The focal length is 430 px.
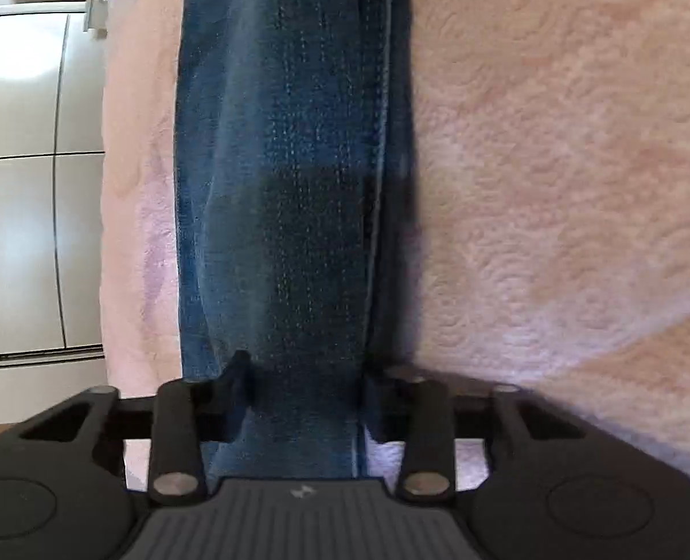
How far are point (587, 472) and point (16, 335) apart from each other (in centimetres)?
219.5

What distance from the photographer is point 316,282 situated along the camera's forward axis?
0.421 ft

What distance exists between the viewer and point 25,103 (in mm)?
1548

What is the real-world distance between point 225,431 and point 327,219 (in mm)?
67

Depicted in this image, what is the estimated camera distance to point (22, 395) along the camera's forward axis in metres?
1.555

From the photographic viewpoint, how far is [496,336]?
0.110 m

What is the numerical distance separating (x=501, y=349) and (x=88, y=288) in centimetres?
206.9

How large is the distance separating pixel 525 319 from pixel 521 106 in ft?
0.173

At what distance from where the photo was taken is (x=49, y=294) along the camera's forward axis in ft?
5.454

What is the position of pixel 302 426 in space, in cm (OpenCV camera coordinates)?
(-1.3, 4.7, 13.3)

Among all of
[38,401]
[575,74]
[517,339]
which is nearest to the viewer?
[575,74]

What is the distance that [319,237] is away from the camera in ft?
0.420

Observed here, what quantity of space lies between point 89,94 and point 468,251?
2259mm

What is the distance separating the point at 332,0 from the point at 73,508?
0.475 ft

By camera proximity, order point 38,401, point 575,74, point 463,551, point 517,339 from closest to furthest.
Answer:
point 463,551 < point 575,74 < point 517,339 < point 38,401

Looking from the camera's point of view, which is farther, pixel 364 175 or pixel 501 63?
pixel 364 175

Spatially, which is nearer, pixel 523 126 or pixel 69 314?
pixel 523 126

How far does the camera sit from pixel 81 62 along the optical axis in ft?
5.509

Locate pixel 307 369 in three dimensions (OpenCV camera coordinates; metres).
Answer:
(-0.011, 0.027, 0.130)

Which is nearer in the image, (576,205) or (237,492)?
(237,492)

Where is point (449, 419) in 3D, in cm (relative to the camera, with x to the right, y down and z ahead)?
(2.3, 3.0, 8.6)

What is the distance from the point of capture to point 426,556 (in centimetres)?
4.9

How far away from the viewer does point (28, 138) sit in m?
1.574
